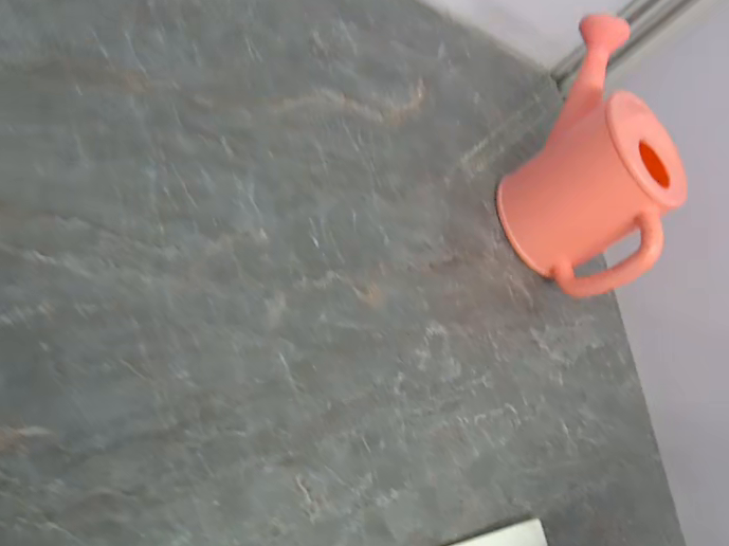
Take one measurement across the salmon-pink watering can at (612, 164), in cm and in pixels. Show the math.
Actual size ≈ 11.4 cm
Edge pixels: (549, 133), (684, 201)
Size in pixels = √((684 − 549)² + (201 − 133)²) = 151 px
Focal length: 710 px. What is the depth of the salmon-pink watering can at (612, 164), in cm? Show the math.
Distance = focal length × actual size ÷ size in pixels = 710 × 11.4 ÷ 151 = 53.6 cm
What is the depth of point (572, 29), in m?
0.761
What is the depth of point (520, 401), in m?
0.524
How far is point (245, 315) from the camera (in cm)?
39.5
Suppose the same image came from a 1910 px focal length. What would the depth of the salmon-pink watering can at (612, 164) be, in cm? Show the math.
Distance = focal length × actual size ÷ size in pixels = 1910 × 11.4 ÷ 151 = 144.2 cm
